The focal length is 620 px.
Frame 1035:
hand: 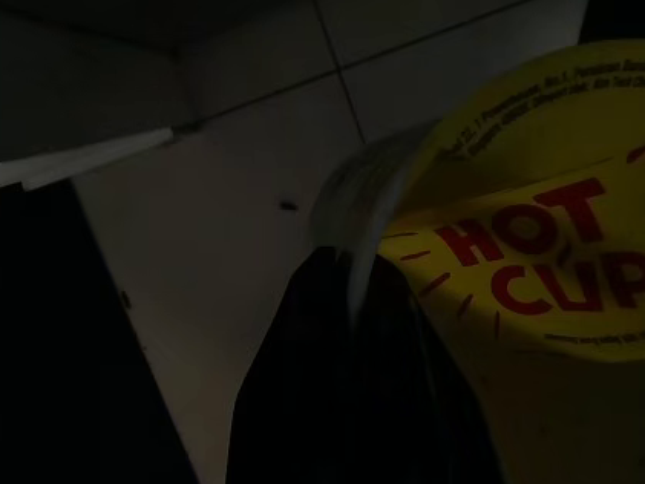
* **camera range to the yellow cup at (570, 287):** 6 inches
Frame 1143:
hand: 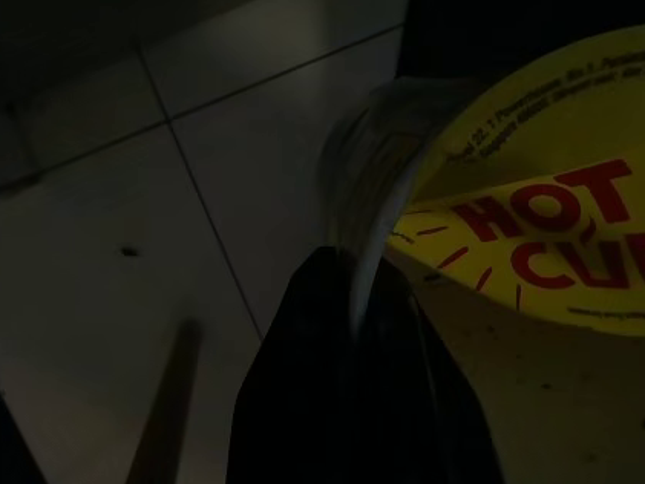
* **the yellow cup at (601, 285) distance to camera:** 5 inches
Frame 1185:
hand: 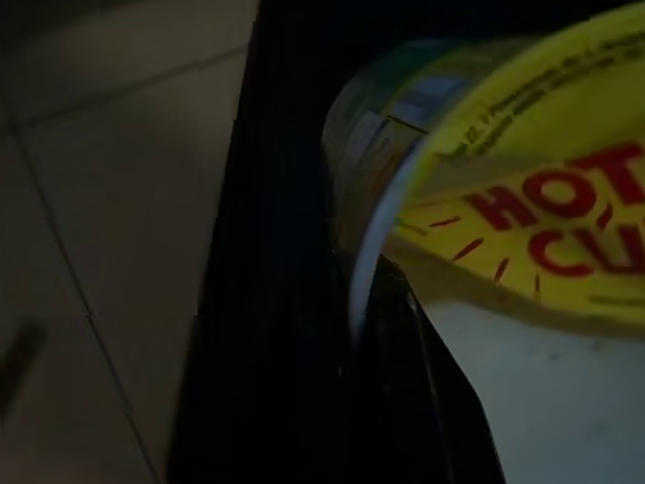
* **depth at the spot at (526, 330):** 6 inches
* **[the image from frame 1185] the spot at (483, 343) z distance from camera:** 6 inches
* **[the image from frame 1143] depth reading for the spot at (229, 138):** 27 inches
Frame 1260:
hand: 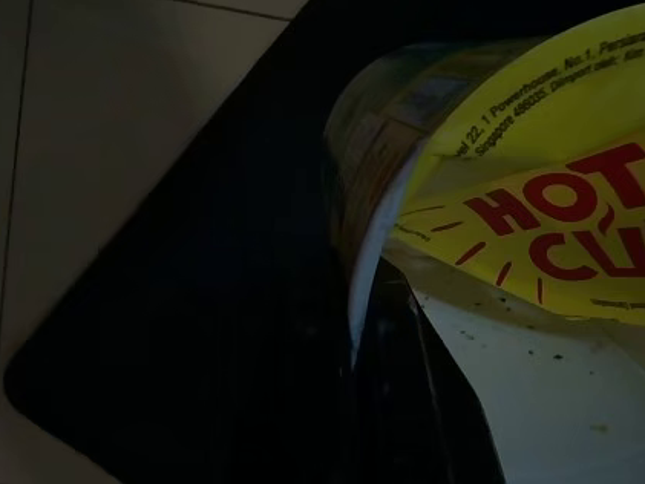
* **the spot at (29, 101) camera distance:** 24 inches
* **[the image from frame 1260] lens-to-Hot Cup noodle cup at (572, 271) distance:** 5 inches
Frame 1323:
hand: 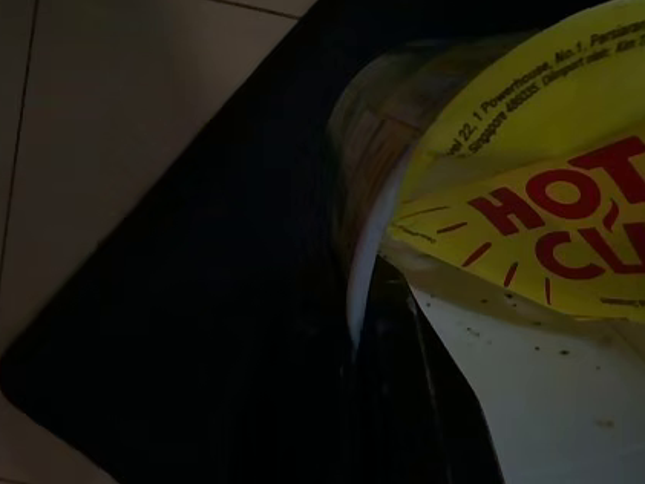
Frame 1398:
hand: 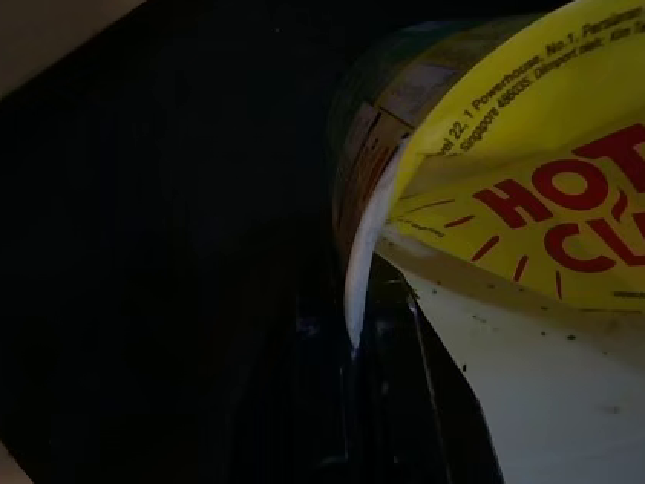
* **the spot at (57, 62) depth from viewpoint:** 23 inches
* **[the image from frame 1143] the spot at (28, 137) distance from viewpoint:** 27 inches
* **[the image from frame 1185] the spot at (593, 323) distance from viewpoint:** 5 inches
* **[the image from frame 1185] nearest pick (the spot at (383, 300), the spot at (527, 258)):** the spot at (383, 300)
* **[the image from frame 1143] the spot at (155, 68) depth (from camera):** 26 inches
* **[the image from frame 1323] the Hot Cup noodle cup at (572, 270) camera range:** 5 inches
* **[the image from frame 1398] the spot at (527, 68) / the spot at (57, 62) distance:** 24 inches
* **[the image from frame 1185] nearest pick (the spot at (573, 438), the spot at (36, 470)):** the spot at (573, 438)
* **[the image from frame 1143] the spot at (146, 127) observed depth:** 27 inches
